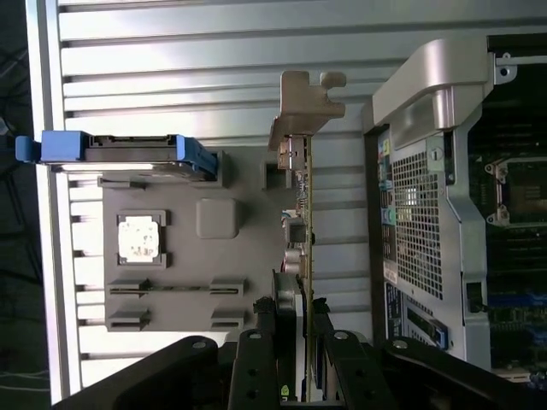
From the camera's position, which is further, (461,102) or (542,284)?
(542,284)

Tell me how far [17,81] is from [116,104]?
1163 millimetres

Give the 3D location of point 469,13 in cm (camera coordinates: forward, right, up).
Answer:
(37.7, 22.3, 22.2)

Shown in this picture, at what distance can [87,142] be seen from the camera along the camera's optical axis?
0.23 metres

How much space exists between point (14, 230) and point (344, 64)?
4.336 feet

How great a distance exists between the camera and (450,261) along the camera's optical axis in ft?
0.74

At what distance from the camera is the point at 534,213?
362mm

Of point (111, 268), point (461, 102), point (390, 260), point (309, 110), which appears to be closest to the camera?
point (309, 110)

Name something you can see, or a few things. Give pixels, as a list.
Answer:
- gpu [303, 213]

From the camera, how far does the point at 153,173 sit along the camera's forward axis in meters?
0.26

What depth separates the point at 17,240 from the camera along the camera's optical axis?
3.930 ft

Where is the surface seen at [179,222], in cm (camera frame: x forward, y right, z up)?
(37.6, -10.4, -1.5)

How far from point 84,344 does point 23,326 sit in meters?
1.13

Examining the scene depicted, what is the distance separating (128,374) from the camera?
0.08 meters

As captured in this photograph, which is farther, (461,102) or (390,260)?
(390,260)

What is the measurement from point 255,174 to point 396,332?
233mm

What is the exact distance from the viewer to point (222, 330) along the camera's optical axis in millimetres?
363

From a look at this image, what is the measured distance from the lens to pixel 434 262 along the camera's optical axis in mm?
251
